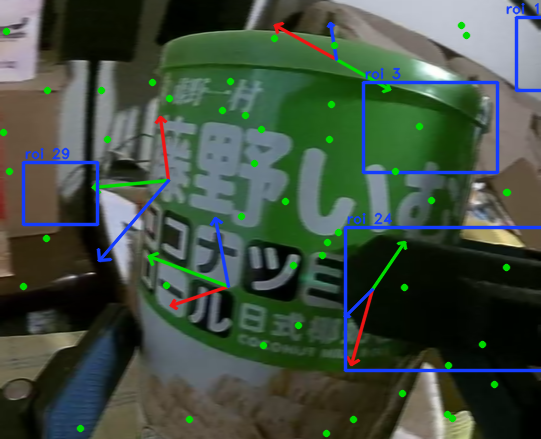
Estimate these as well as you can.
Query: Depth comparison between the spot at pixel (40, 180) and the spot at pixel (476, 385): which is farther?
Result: The spot at pixel (40, 180)
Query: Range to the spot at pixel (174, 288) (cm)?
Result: 8.3cm
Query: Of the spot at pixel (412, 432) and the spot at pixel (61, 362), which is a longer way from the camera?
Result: The spot at pixel (412, 432)
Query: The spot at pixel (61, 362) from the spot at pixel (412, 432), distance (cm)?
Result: 21.9cm
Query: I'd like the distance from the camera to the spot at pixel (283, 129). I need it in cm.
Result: 6.9cm
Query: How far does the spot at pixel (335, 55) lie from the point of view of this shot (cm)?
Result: 6.5cm
